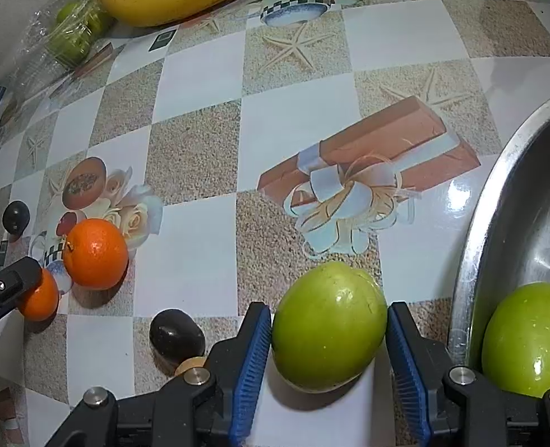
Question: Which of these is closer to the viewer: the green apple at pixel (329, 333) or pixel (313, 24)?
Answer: The green apple at pixel (329, 333), it seems.

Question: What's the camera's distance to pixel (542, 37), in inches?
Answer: Depth: 5.5 in.

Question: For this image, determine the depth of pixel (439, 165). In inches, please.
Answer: Maybe 5.6 in.

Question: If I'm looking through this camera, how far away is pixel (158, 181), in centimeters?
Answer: Roughly 19.7 cm from the viewpoint.

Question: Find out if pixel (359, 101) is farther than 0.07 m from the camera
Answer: yes

